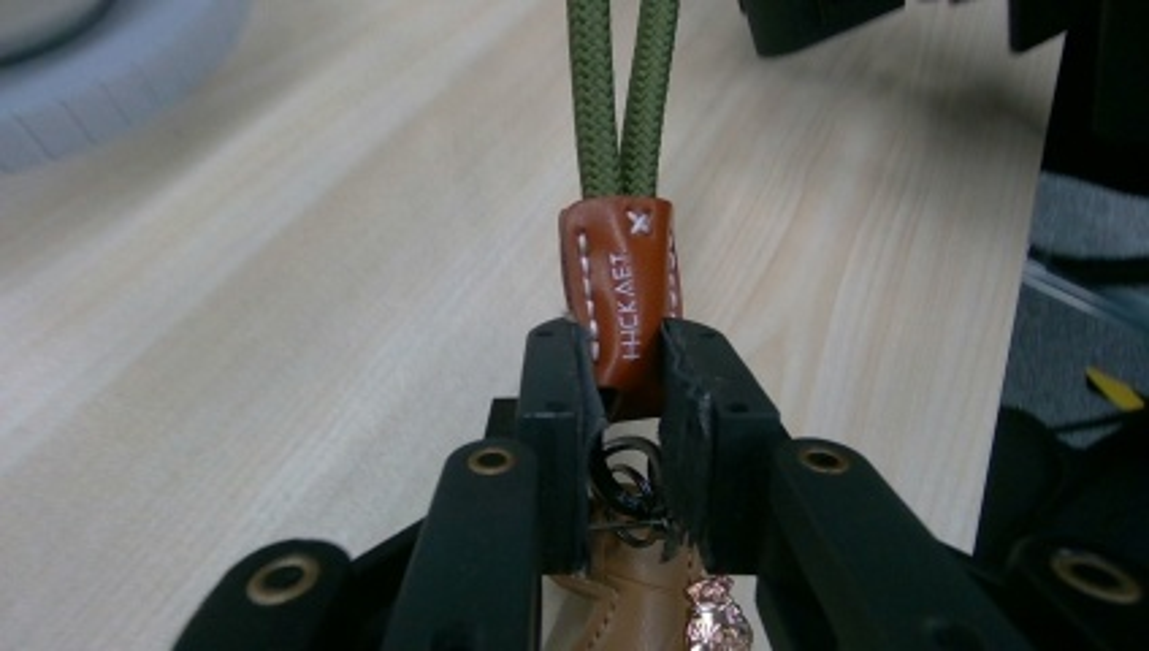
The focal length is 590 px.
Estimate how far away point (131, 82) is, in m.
0.160
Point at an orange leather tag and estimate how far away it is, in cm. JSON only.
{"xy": [616, 229], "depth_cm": 8.6}
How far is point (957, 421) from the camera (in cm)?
15.7
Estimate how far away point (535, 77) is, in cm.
20.1
